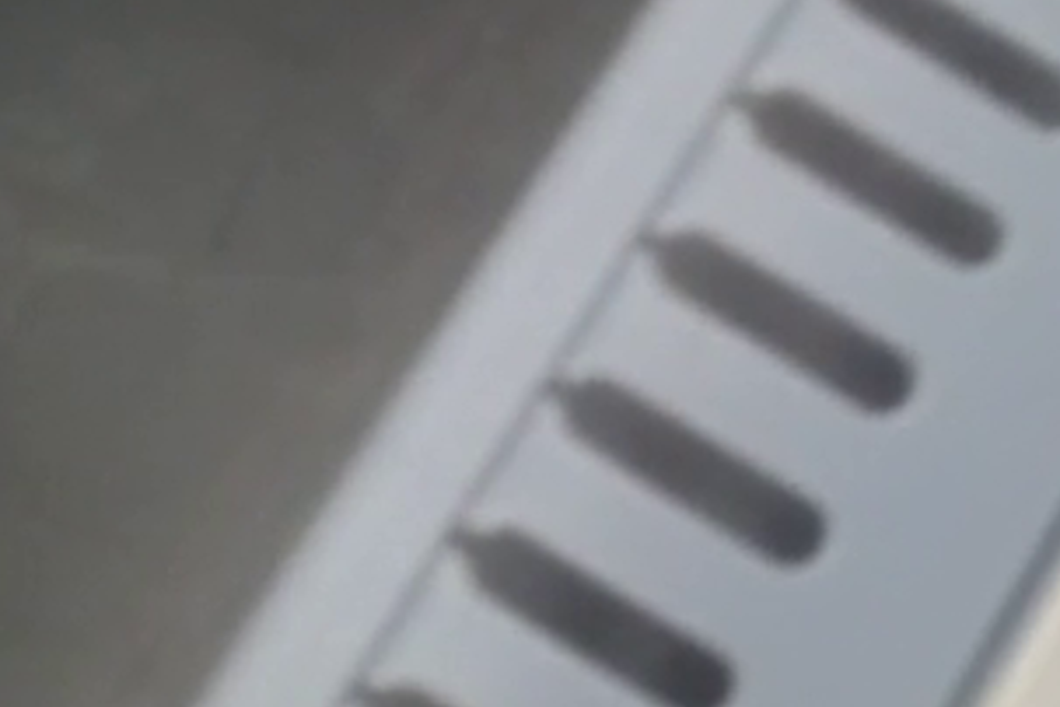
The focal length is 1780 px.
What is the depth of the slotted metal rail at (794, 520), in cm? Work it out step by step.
Real size: about 3.9 cm
Edge pixels: (454, 310), (996, 645)
Size in pixels = sqrt((996 - 454)^2 + (645 - 310)^2) = 637 px
Depth = focal length * real size / size in pixels = 1780 * 3.9 / 637 = 10.9 cm
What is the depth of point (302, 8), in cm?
10.9
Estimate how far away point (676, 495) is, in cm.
10.7
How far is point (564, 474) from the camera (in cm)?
10.7
